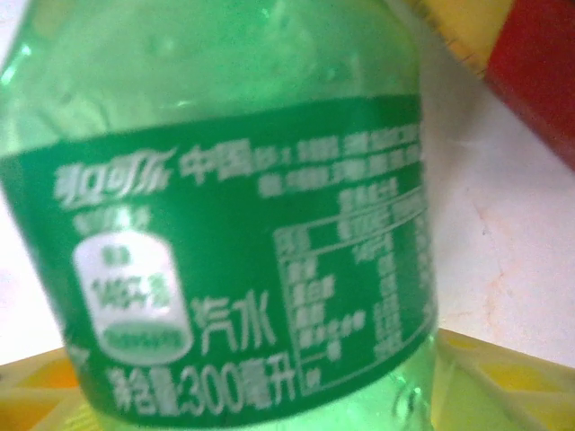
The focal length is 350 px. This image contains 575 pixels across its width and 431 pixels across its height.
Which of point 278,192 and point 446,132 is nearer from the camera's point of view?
point 278,192

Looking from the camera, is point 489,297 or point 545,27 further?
point 489,297

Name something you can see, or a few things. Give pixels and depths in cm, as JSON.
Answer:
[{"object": "green bottle", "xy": [243, 224], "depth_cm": 4.9}]

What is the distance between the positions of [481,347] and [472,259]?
0.023 meters

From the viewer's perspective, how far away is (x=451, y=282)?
93 millimetres

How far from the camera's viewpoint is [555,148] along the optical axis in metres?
0.082

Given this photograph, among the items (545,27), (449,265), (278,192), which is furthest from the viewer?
(449,265)

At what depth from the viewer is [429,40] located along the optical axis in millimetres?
79

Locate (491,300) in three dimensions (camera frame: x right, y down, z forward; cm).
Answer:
(5.5, 2.3, 9.4)

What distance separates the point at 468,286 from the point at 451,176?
30 millimetres

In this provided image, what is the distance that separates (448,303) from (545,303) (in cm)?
2.4

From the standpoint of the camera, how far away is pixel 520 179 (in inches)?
3.32

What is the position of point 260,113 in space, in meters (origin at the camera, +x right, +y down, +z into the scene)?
(-0.004, -0.014, 0.049)

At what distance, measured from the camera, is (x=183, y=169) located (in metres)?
0.048

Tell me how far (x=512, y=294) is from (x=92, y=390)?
9.9 cm

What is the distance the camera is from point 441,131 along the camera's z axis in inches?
3.29

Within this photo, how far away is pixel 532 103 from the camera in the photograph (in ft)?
0.248

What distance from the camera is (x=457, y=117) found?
8.2 centimetres
